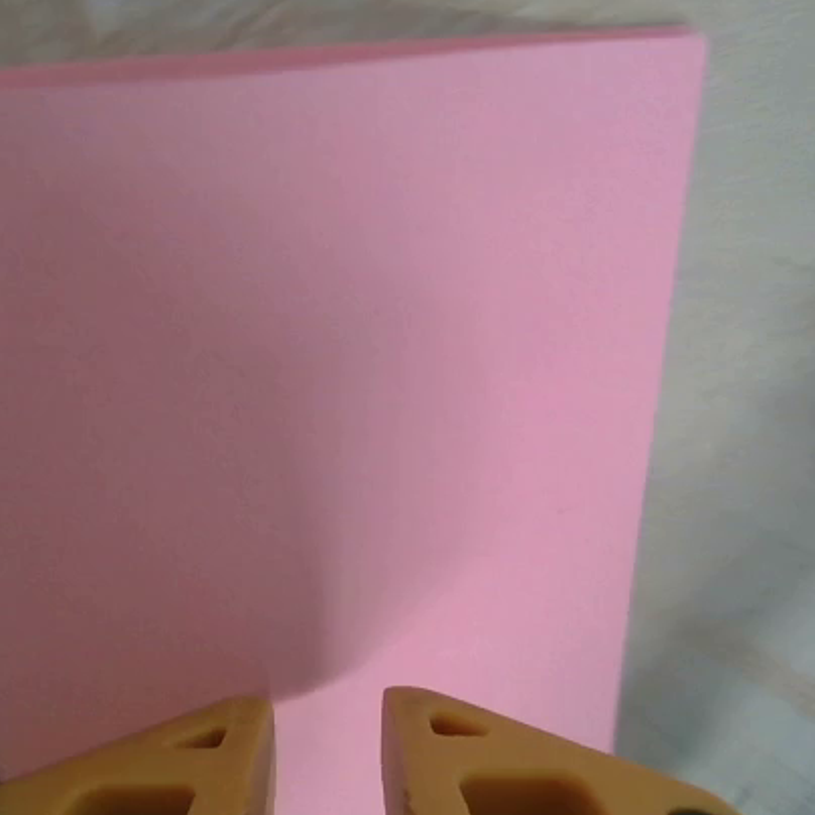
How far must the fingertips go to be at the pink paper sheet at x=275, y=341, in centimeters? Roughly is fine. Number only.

5

